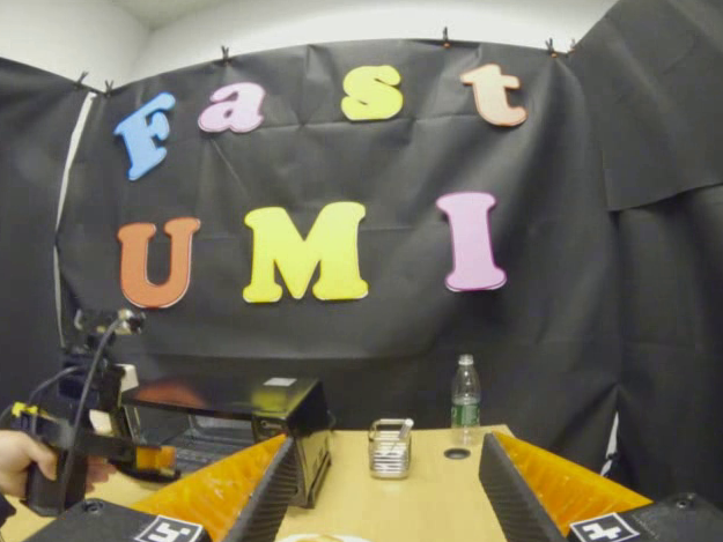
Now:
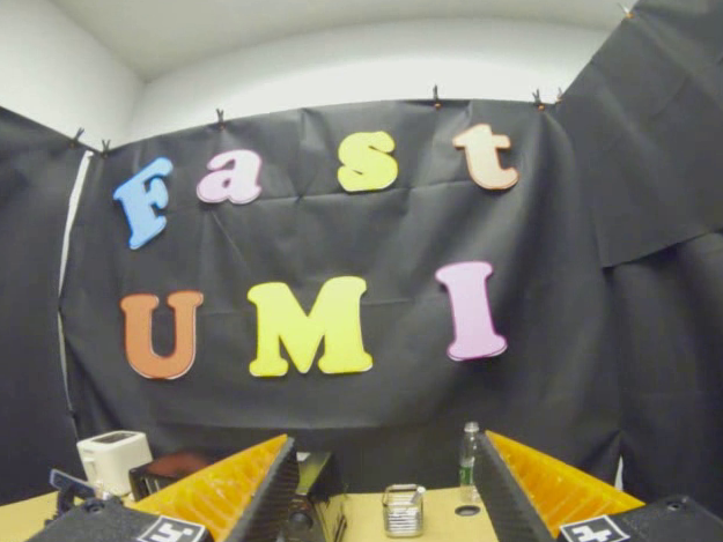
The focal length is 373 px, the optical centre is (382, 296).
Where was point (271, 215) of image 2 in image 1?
[272, 142]
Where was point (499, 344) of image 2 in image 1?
[498, 278]
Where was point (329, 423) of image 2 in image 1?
[320, 353]
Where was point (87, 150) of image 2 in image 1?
[90, 92]
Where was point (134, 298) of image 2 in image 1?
[131, 228]
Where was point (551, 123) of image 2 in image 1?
[562, 69]
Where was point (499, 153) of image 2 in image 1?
[507, 92]
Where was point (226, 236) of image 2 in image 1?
[225, 163]
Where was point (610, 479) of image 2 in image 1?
[605, 438]
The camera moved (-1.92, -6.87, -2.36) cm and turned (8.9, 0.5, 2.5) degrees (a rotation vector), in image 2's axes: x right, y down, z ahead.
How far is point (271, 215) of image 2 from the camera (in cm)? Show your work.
Match in image 1: (272, 142)
Lens distortion: too large to triangulate
Depth ≈ 119.1 cm
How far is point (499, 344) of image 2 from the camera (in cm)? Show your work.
Match in image 1: (498, 278)
Lens distortion: too large to triangulate
Depth ≈ 99.6 cm
